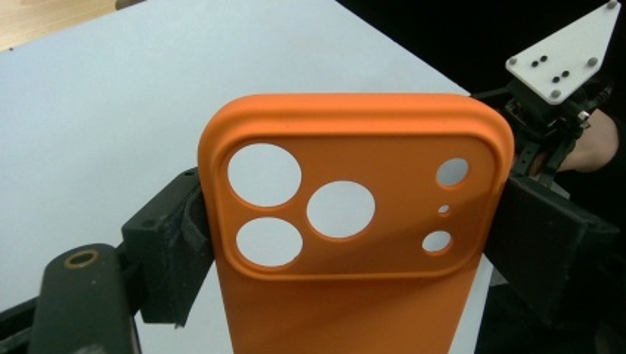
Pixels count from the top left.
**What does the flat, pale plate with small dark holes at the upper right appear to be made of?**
White plastic

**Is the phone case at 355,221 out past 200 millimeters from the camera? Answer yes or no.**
yes

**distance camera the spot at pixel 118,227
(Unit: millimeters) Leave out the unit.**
244

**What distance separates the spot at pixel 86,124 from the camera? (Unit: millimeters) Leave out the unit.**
278

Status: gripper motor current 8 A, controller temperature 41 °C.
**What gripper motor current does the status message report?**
The reported gripper motor current is 8 A.

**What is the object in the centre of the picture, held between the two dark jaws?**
An orange phone case

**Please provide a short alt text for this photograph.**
Robot gripper holding an orange phone case

